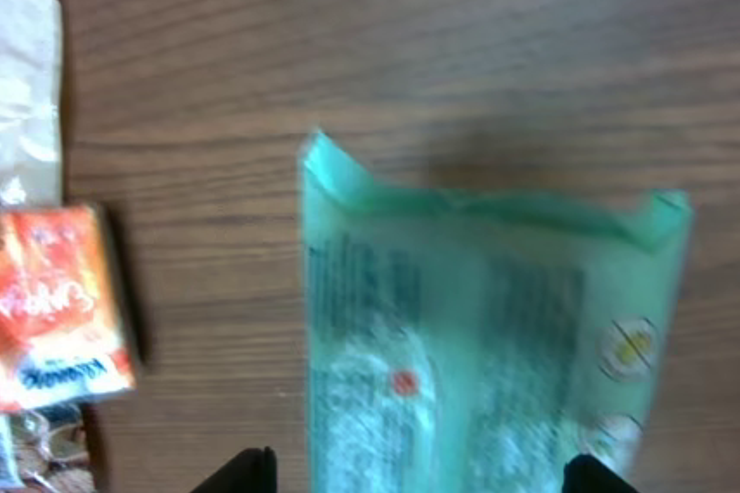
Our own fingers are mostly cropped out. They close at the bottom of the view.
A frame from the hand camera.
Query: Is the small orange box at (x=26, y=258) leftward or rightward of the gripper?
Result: left
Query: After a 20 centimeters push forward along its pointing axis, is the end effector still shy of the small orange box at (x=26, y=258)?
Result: no
